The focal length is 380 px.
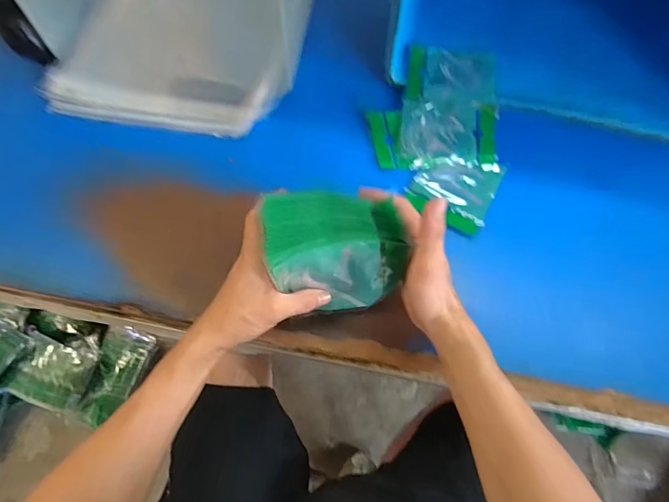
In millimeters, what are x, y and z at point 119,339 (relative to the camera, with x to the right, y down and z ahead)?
(-617, 254, 1099)

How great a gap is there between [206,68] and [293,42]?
0.277 meters

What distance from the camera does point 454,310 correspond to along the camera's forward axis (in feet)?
1.146

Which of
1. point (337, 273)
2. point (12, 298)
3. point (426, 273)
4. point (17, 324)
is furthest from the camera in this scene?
point (17, 324)

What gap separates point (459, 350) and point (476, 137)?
1.069 ft

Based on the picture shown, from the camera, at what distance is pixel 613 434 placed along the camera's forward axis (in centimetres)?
73.0

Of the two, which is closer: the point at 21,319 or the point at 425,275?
the point at 425,275

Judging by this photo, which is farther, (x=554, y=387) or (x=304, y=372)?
(x=304, y=372)

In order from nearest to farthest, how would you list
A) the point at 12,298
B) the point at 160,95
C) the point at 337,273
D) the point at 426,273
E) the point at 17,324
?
the point at 426,273, the point at 337,273, the point at 12,298, the point at 160,95, the point at 17,324

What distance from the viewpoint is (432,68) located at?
58.1 centimetres

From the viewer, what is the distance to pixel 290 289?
38.4 cm

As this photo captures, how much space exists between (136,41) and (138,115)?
0.653ft

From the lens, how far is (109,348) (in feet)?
3.509

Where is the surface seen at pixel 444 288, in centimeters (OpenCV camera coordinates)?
(9.7, 3.3, 33.9)

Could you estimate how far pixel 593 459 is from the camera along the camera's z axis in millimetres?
1010

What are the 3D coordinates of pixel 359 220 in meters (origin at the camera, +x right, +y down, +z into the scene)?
(0.024, -0.029, 0.359)

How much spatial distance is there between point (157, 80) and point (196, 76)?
0.075m

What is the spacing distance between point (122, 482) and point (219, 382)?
0.138 meters

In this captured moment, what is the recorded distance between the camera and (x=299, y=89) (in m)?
0.554

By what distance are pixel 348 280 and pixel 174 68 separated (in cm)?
56.9

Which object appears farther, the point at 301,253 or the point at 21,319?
the point at 21,319

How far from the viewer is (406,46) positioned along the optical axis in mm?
601

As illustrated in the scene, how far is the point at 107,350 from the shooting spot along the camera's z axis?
1.058 m
